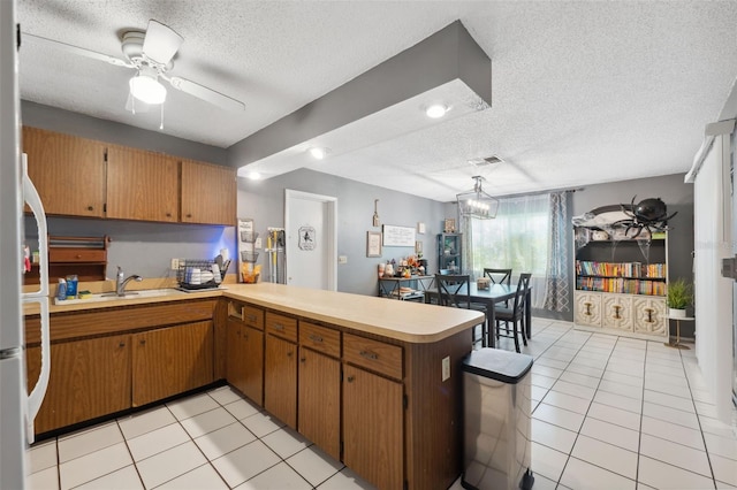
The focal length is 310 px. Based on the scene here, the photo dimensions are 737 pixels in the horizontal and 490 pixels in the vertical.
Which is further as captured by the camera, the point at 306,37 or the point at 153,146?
the point at 153,146

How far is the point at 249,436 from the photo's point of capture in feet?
7.02

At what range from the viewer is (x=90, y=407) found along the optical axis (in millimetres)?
2223

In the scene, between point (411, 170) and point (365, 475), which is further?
point (411, 170)

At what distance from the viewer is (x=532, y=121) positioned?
2.76m

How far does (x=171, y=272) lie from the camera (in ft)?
10.3

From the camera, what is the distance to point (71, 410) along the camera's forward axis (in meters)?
2.15

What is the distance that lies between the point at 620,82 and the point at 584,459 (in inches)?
97.8

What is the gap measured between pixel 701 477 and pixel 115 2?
156 inches

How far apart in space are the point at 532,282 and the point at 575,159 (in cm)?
265

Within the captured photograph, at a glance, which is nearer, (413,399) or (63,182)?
(413,399)

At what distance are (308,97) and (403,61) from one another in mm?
878

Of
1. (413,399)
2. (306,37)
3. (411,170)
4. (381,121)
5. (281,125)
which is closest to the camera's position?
(413,399)

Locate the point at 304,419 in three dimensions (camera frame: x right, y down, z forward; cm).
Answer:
(-41, 112, 200)

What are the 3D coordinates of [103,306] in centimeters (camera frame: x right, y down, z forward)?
(-192, 45, 225)

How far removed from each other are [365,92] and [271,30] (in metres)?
0.64

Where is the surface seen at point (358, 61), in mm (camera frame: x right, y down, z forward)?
(-61, -1144, 1938)

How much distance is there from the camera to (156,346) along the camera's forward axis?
2.49 m

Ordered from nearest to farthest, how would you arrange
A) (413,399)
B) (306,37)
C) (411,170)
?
1. (413,399)
2. (306,37)
3. (411,170)

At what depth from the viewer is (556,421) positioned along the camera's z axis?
7.70 feet

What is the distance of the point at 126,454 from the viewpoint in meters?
1.95

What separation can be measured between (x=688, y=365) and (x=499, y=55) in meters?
4.09

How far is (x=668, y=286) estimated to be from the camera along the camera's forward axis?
14.4 ft
